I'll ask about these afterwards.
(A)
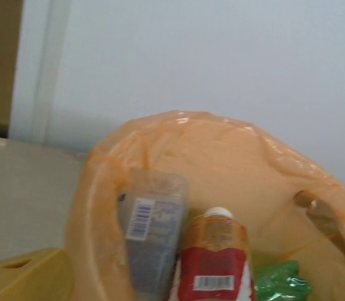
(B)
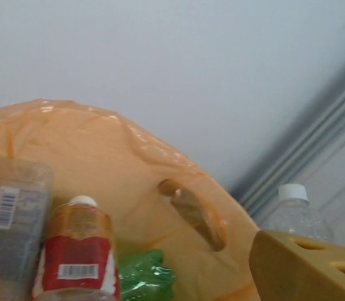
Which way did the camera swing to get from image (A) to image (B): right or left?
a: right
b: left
a: right
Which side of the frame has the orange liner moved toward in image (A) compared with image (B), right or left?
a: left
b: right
b: right
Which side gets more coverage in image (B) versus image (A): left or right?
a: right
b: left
a: right
